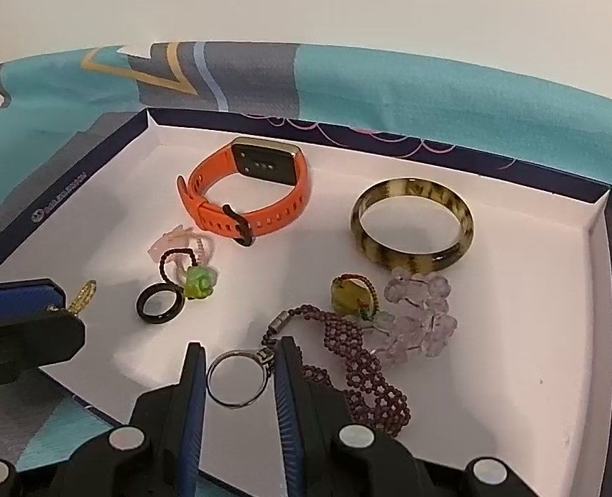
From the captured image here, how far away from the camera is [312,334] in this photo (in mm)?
180

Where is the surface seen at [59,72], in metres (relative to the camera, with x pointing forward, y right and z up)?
(0.400, -0.265, 0.197)

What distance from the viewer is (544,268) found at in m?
0.193

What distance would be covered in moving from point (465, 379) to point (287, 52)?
0.253 meters

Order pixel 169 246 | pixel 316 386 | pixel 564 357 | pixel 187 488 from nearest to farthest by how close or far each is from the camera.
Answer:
pixel 187 488, pixel 316 386, pixel 564 357, pixel 169 246

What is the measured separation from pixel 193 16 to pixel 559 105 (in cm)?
29.2

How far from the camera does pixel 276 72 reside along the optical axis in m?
0.311

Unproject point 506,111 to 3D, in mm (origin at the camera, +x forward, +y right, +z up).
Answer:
(256, 133, 87)

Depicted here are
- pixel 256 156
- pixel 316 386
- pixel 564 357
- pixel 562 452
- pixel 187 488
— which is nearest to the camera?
pixel 187 488

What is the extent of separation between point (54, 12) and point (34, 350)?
444 millimetres

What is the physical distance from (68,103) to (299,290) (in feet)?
1.222

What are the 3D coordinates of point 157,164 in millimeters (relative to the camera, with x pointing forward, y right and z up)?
(281, -99, 57)

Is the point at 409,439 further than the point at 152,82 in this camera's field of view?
No

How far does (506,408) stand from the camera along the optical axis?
0.490 feet

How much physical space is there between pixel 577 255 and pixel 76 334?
22.7 centimetres

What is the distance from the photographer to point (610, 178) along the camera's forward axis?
0.245 m

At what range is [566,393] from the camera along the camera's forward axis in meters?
0.149

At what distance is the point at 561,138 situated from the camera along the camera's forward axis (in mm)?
248

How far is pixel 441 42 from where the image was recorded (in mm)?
265

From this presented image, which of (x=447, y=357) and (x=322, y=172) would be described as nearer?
(x=447, y=357)

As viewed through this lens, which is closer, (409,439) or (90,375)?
(409,439)

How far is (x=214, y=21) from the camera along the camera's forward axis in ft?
1.066

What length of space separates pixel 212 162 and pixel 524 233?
7.00 inches
